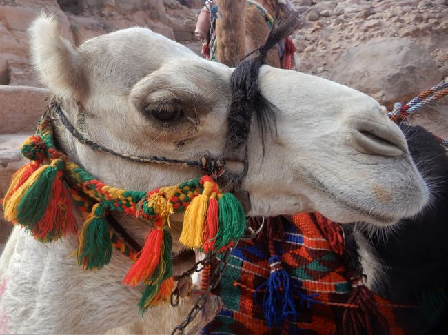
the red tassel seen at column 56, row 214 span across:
44 millimeters
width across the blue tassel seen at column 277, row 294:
66 millimeters
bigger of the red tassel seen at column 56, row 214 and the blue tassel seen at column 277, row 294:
the blue tassel
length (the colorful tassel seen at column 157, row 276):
129 millimeters
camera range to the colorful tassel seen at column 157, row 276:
764 millimeters
